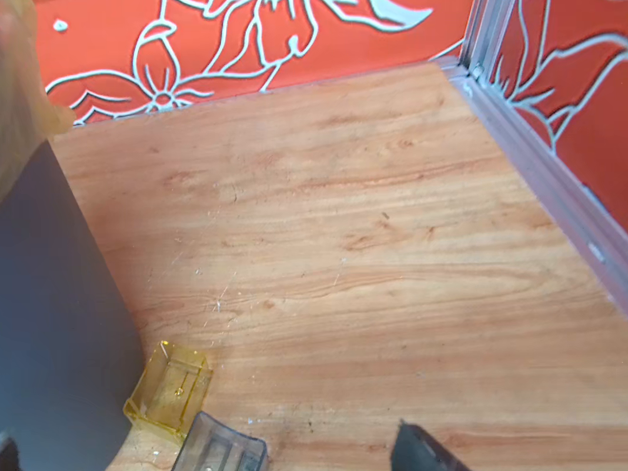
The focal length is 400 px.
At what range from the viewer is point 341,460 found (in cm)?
29.2

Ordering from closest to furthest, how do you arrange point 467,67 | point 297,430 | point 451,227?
point 297,430, point 451,227, point 467,67

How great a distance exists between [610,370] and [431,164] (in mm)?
225

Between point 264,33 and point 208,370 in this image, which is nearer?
point 208,370

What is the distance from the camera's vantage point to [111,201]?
0.446 metres

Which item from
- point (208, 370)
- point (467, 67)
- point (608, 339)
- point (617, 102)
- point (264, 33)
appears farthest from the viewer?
point (467, 67)

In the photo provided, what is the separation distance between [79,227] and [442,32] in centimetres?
58.0

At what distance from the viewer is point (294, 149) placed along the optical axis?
0.502m

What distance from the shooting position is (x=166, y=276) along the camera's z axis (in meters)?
0.381

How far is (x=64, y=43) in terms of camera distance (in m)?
0.490

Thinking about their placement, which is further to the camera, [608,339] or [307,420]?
[608,339]

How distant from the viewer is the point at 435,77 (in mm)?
588

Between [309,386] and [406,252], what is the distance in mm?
154

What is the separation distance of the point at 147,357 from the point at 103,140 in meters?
0.347

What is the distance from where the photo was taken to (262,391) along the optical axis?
31.6cm

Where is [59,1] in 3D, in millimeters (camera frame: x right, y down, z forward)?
(-339, -296, 456)

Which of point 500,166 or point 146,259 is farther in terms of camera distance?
point 500,166

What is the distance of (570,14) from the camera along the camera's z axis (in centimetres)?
49.7

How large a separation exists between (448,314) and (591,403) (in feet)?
0.312

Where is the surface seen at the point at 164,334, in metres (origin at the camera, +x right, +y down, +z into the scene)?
(-0.136, 0.085, 0.340)

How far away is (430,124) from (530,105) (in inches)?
5.34

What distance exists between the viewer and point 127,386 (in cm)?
28.2

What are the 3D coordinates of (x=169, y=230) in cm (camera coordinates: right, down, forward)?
(-16.3, -0.6, 41.8)
